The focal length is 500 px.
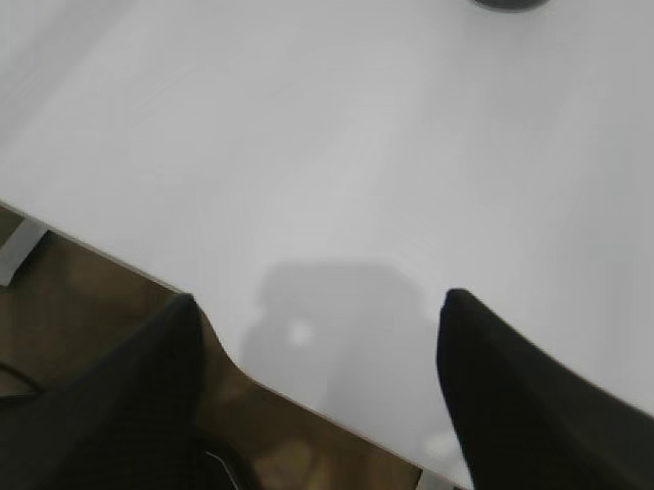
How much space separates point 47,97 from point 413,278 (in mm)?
254

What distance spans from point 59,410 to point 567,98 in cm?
33.7

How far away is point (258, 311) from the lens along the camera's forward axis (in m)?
0.27

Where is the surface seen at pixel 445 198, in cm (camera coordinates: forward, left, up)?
(29.6, -6.8, 1.7)

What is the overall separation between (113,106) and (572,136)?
0.946ft

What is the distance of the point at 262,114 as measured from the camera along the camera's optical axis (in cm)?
31.7

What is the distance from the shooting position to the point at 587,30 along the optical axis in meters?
0.35

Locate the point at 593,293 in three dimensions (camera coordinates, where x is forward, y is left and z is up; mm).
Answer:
(274, -143, -36)

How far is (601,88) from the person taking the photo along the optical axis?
33.1cm

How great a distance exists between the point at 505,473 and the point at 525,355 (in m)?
0.02

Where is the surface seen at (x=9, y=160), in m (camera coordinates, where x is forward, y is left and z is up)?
(0.302, 0.191, 0.039)

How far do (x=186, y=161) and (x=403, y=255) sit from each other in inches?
5.53

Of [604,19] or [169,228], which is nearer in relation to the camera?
[169,228]

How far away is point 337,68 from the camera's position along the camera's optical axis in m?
0.33

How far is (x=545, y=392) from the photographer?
7.7cm

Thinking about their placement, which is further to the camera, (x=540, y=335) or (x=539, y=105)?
(x=539, y=105)

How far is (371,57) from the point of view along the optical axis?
0.34 metres

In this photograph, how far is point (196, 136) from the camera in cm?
31.0

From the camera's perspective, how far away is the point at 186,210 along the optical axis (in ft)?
0.95

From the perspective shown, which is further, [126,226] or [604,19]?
[604,19]
